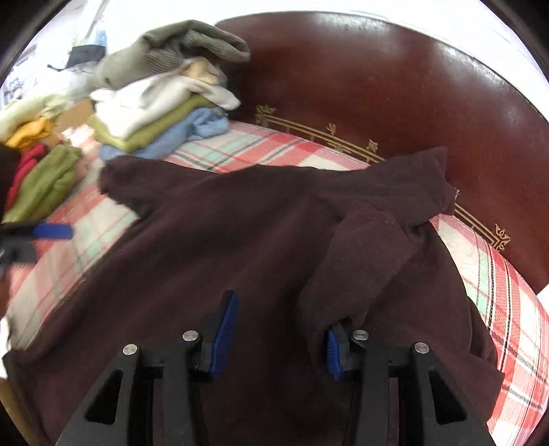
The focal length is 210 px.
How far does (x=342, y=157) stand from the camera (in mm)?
252

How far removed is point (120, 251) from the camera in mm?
128

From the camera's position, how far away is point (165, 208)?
15.7 cm

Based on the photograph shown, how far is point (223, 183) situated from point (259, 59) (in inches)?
10.45

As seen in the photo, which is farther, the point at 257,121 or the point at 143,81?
the point at 257,121

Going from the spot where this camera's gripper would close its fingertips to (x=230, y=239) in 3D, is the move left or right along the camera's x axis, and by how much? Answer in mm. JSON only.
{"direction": "left", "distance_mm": 32}

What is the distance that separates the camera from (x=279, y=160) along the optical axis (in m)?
0.229

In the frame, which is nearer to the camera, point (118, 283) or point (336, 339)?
point (336, 339)

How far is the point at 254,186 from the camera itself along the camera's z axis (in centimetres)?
17.2

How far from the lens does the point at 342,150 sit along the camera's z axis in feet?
0.920

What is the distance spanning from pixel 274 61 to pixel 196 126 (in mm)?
163

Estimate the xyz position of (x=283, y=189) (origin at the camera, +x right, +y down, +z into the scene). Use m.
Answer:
(0.007, -0.041, 0.174)

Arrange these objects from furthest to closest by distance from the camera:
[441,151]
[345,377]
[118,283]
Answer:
[441,151] → [118,283] → [345,377]

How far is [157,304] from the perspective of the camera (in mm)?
112

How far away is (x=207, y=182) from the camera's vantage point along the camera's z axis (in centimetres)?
16.8

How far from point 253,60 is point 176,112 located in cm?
16.3

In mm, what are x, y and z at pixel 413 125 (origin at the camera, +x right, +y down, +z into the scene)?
(173, -141, 193)

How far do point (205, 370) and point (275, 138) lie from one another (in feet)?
0.924

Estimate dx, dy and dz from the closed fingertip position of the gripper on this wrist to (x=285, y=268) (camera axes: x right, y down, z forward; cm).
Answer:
(0.5, -1.8, 0.2)

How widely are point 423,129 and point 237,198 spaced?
0.782 feet

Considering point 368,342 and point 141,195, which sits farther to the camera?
point 141,195

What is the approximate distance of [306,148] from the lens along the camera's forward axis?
261 millimetres

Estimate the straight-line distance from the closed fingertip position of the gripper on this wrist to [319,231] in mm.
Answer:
57

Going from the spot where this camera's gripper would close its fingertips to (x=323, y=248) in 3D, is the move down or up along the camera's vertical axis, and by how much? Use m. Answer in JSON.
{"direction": "up", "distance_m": 0.030}

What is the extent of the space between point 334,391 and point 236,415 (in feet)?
0.169

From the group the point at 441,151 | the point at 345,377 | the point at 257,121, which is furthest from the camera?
the point at 257,121

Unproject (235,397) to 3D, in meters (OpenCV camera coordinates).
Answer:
(-0.020, 0.081, 0.084)
